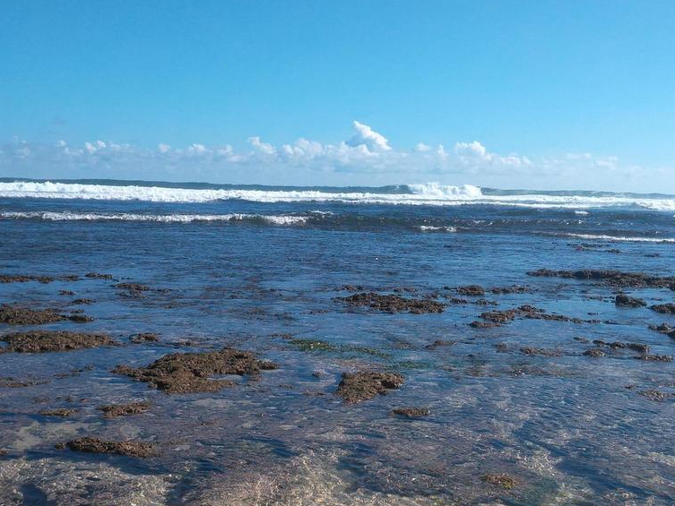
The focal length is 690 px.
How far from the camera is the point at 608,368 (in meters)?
11.1

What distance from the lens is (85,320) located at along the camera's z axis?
1301 cm

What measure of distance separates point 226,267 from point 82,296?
645 centimetres

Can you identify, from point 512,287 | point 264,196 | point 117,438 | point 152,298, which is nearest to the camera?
point 117,438

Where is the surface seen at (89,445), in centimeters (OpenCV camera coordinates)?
(-255, 199, 703)

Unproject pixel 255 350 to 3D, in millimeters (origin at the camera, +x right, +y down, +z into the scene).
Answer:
(-1344, 1615, 11348)

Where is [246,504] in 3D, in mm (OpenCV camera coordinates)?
(-793, 2206, 5983)

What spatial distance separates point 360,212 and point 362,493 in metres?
48.3

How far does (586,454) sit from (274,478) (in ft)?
11.1

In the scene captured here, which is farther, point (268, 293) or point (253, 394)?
point (268, 293)

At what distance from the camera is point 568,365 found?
438 inches

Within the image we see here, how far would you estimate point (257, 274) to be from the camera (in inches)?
794

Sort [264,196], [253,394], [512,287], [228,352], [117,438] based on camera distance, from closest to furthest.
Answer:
[117,438]
[253,394]
[228,352]
[512,287]
[264,196]

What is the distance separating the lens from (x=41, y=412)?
8.08m

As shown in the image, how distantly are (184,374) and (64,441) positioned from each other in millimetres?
2535

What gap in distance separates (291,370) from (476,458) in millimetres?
3828

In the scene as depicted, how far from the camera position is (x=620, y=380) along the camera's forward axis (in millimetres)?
10408

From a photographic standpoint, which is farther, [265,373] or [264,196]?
[264,196]

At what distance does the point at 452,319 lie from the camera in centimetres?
1466

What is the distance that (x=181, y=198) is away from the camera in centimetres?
6543

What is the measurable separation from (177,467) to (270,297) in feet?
32.2

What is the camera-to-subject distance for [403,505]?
611cm

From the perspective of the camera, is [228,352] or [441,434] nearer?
[441,434]
